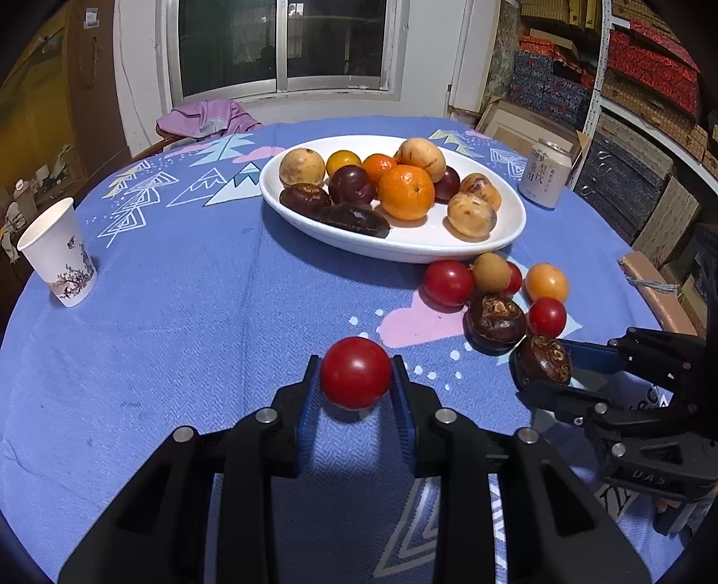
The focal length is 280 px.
Give me the range from the camera to point (420, 373). Approximately 14.6 centimetres.
Give me the range from the camera to point (310, 159). Approximately 23.5 centimetres.
Of point (538, 385) and point (326, 81), which is a longer way from the camera? Point (326, 81).
So how far away from us is point (570, 152) in this picture? Approximately 78.0 centimetres.
Estimate the distance from the camera to point (162, 134). Approximately 72.7 centimetres.
